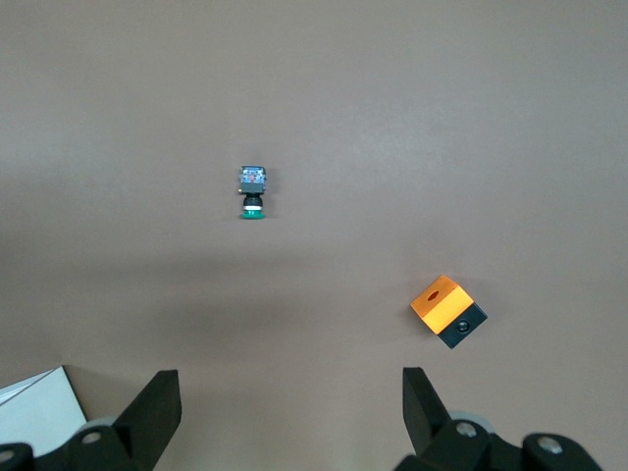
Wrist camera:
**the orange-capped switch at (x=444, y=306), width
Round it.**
Somewhere near 9 centimeters.

